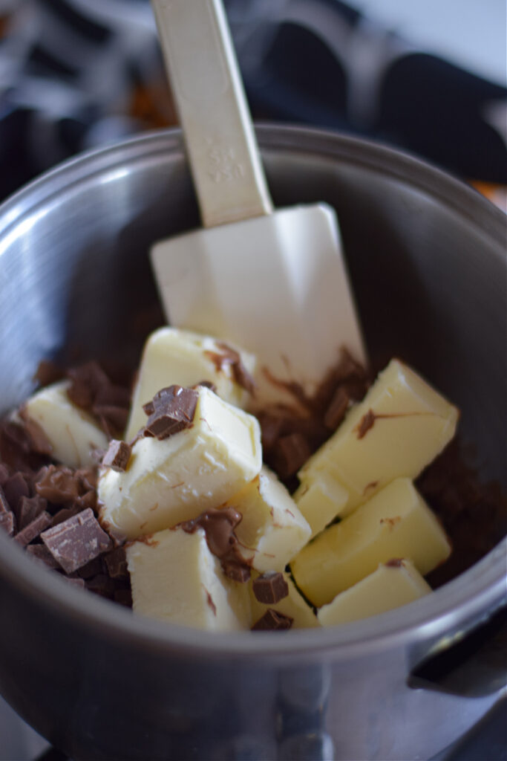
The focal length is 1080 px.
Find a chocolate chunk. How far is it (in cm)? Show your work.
Pixel: (76, 540)
Edge pixels: (50, 551), (103, 531)
Apparent size = √((103 − 50)² + (551 − 531)²) = 57 px
Real size ≈ 1.5 cm
Depth = focal length × real size ÷ apparent size = 1080 × 1.5 ÷ 57 = 28.4 cm
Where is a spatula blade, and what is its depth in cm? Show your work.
Pixel: (266, 292)
Edge pixels: (156, 244), (362, 342)
Apparent size = √((362 − 156)² + (342 − 244)²) = 228 px
Real size ≈ 7.4 cm
Depth = focal length × real size ÷ apparent size = 1080 × 7.4 ÷ 228 = 35.1 cm
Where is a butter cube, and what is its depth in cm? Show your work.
Pixel: (377, 444)
Edge pixels: (303, 513), (436, 391)
Apparent size = √((436 − 303)² + (513 − 391)²) = 180 px
Real size ≈ 5.4 cm
Depth = focal length × real size ÷ apparent size = 1080 × 5.4 ÷ 180 = 32.4 cm
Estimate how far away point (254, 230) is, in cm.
34.4
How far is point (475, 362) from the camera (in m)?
0.347
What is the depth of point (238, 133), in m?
0.338
